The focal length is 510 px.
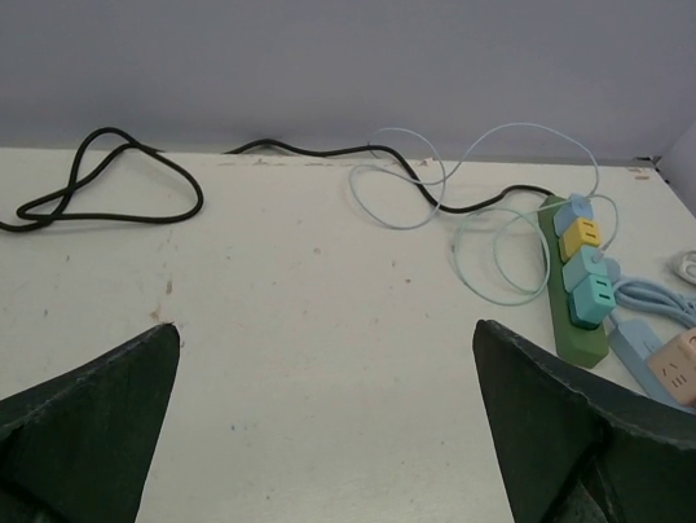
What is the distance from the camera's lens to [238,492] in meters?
0.398

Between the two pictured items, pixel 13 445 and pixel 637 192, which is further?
pixel 637 192

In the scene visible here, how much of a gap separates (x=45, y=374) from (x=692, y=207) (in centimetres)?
96.0

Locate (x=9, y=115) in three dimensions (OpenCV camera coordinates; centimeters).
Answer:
(-38.9, -16.8, 57.4)

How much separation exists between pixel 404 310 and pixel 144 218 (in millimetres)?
292

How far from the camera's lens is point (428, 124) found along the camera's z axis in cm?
71.8

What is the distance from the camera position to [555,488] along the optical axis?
0.094m

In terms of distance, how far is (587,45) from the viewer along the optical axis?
66.3 cm

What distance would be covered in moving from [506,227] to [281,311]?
1.091 feet

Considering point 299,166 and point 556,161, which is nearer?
point 299,166

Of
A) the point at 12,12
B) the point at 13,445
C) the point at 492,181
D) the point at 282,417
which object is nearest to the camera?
the point at 13,445

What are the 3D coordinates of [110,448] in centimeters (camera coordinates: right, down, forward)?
(-5.0, 3.9, 10.7)

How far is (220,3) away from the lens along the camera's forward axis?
0.522 metres

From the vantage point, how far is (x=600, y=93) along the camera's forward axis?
2.423ft

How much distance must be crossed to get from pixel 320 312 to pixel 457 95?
373 millimetres

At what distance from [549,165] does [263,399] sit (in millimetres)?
580

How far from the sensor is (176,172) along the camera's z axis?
1.944 feet

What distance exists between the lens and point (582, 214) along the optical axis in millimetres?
600

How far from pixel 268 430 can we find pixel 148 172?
332mm

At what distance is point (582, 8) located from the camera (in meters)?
0.614

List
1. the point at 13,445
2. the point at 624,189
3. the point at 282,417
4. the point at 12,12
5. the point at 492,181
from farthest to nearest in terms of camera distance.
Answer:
the point at 624,189 > the point at 492,181 > the point at 12,12 > the point at 282,417 > the point at 13,445

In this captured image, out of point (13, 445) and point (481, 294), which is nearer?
point (13, 445)

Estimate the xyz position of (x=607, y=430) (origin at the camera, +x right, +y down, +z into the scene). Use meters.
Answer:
(0.039, 0.025, 0.075)
